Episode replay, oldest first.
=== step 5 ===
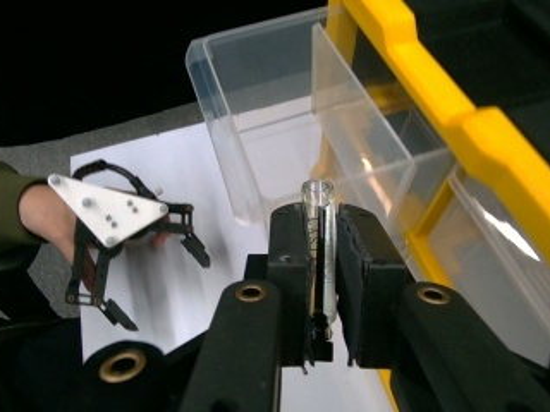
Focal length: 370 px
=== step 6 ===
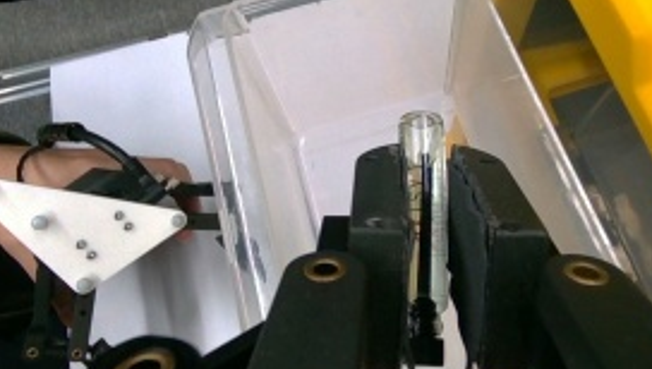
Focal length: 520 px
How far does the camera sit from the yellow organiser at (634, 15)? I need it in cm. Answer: 9.8
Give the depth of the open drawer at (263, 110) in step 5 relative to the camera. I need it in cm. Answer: 26.6
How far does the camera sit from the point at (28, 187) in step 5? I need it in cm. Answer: 38.4
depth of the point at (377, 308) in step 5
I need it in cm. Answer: 7.4
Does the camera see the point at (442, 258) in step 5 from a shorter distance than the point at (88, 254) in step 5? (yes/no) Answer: yes
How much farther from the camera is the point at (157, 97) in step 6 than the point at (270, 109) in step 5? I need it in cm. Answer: 20.1
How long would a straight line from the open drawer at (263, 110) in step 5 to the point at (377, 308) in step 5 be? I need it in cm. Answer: 21.3
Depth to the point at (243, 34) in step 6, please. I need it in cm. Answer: 14.0
